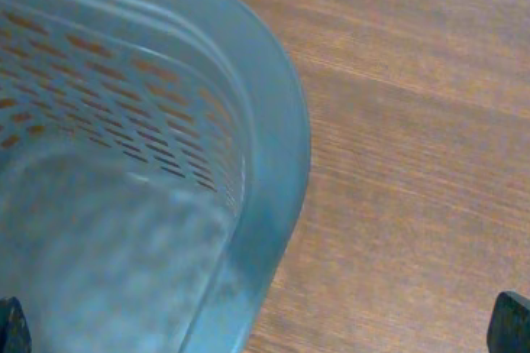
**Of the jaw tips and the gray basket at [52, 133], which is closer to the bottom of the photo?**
the jaw tips

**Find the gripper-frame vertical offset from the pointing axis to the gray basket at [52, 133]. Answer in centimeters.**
down: 9.7 centimeters

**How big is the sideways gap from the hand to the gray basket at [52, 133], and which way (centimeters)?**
left: 19.1 centimeters

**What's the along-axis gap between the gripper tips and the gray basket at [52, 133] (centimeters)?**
32.0 centimeters

